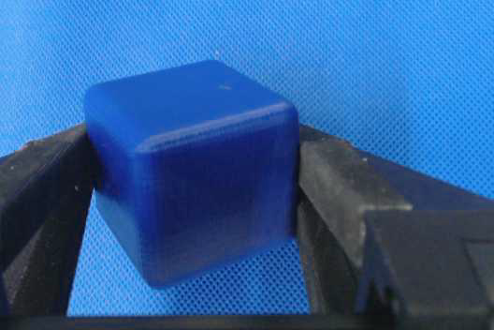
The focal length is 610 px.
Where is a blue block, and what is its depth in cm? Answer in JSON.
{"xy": [196, 142], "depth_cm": 11.3}
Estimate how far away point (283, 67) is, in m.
0.18
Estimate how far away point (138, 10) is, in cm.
19.1
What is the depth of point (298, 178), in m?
0.13
